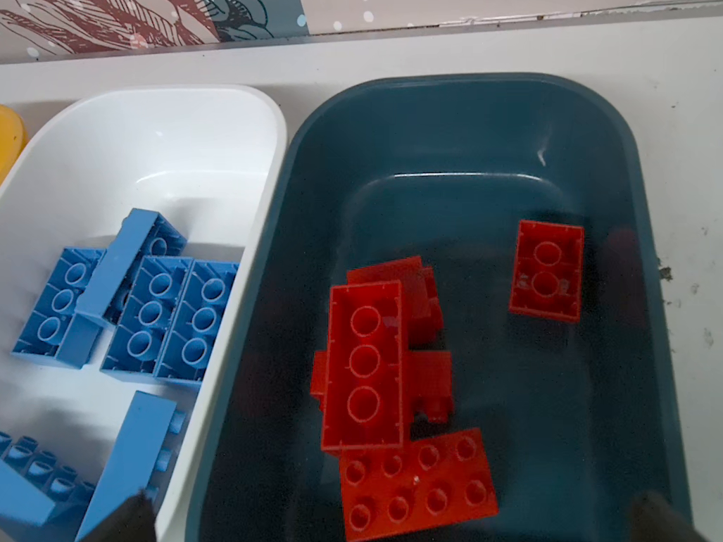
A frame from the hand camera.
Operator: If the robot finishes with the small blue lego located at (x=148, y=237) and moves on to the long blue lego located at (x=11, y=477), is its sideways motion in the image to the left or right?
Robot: left
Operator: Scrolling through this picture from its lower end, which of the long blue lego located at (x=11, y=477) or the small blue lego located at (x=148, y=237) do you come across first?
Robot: the long blue lego
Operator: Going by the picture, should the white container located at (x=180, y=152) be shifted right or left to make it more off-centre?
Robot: left
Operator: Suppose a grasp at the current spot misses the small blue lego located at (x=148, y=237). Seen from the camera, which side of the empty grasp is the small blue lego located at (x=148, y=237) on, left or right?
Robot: left
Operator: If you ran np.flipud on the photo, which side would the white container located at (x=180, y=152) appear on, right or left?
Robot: left
